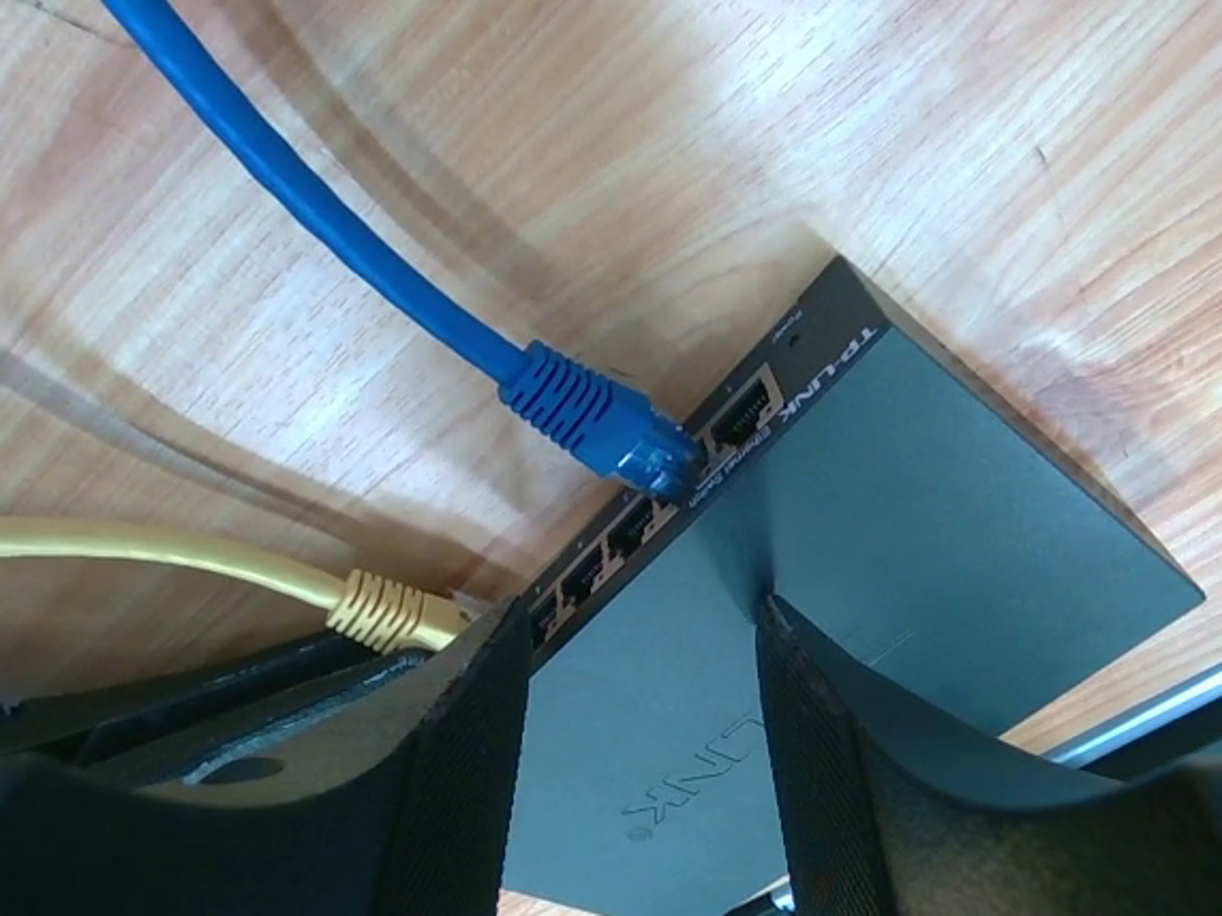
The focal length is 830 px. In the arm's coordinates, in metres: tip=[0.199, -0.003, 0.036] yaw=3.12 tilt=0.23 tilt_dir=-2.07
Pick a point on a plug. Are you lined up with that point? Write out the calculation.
Plug: at (581, 407)
Going straight down, the gripper lands at: (643, 623)
Offset right in the image ≈ -0.009 m
Offset up in the image ≈ 0.041 m
Image right, in the arm's axes = (cos(yaw), sin(yaw)) = (cos(3.12), sin(3.12)) = (-1.000, 0.022)
Image up, in the arm's axes = (-sin(yaw), cos(yaw)) = (-0.022, -1.000)
Move = offset right × image right + offset up × image up = -0.009 × (-1.000, 0.022) + 0.041 × (-0.022, -1.000) = (0.008, -0.041) m
New position = tip + move = (0.199, -0.003) + (0.008, -0.041) = (0.207, -0.044) m
Length of the move = √(0.008² + (-0.041)²) = 0.042 m
Lined up (within 0.02 m)? 0.042 ≥ 0.02, so no
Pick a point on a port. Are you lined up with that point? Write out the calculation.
Port: at (623, 540)
Going straight down, the gripper lands at: (643, 623)
Offset right in the image ≈ -0.003 m
Offset up in the image ≈ 0.012 m
Image right, in the arm's axes = (cos(yaw), sin(yaw)) = (cos(3.12), sin(3.12)) = (-1.000, 0.022)
Image up, in the arm's axes = (-sin(yaw), cos(yaw)) = (-0.022, -1.000)
Move = offset right × image right + offset up × image up = -0.003 × (-1.000, 0.022) + 0.012 × (-0.022, -1.000) = (0.003, -0.012) m
New position = tip + move = (0.199, -0.003) + (0.003, -0.012) = (0.202, -0.015) m
Length of the move = √(0.003² + (-0.012)²) = 0.012 m
Lined up (within 0.02 m)? 0.012 < 0.02, so yes
